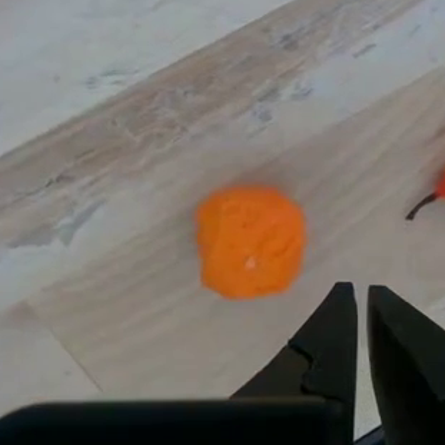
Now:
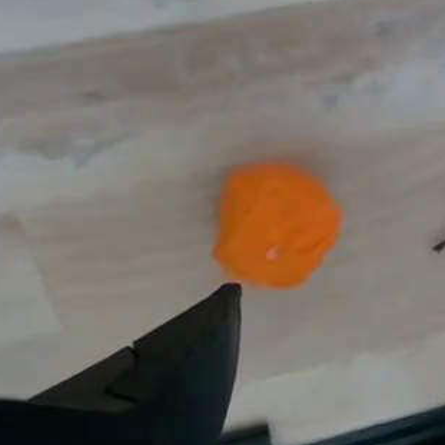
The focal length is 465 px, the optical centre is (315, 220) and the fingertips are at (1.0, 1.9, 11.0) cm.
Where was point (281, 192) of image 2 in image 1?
[238, 209]
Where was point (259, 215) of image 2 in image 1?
[227, 234]
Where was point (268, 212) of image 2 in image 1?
[232, 230]
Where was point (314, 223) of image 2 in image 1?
[278, 227]
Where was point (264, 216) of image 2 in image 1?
[231, 234]
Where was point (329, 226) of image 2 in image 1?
[295, 225]
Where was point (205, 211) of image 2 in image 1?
[185, 248]
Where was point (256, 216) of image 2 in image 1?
[225, 236]
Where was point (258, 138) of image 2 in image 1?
[211, 170]
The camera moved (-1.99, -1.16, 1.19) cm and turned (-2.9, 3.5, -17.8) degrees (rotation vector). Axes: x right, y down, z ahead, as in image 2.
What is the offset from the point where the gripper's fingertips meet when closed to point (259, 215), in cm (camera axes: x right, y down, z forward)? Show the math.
In image 1: (227, 234)
Lens distortion: small
Without the rotation = (227, 234) rotated by (2.9, -3.5, 17.8) degrees = (201, 178)
Parallax in x = 201 - 259 = -58 px
Pixels from centre = 201 - 315 = -114 px
Depth = (focal length * move right - pixels from centre * move ahead) / parallax = (465 * (-1.99) - (-114) * 1.19) / (-58) = (-925.35 - (-135.66)) / (-58) = -789.69 / (-58) = 13.6 cm
Right of the camera = (x - centre x) * depth / focal length = (259 - 315) * 13.6 / 465 = -1.6 cm
Down from the camera = (y - centre y) * depth / focal length = (215 - 220) * 13.6 / 465 = -0.1 cm
Offset = (right, down, depth) - fingertips = (-1.6, -0.1, 13.6) - (1.0, 1.9, 11.0) = (-2.6, -2.0, 2.6) cm
Would the fingertips close on that exact spot? no
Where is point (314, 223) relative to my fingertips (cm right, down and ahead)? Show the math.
In image 1: (278, 227)
Lens distortion: small
Without the rotation = (278, 227) rotated by (2.9, -3.5, 17.8) degrees = (253, 188)
Parallax in x = 253 - 314 = -61 px
Pixels from centre = 253 - 315 = -62 px
Depth = (focal length * move right - pixels from centre * move ahead) / parallax = (465 * (-1.99) - (-62) * 1.19) / (-61) = (-925.35 - (-73.78)) / (-61) = -851.57 / (-61) = 14.0 cm
Right of the camera = (x - centre x) * depth / focal length = (314 - 315) * 14.0 / 465 = 0.0 cm
Down from the camera = (y - centre y) * depth / focal length = (223 - 220) * 14.0 / 465 = 0.1 cm
Offset = (right, down, depth) - fingertips = (0.0, 0.1, 14.0) - (1.0, 1.9, 11.0) = (-1.0, -1.8, 3.0) cm
Would the fingertips close on that exact spot? no
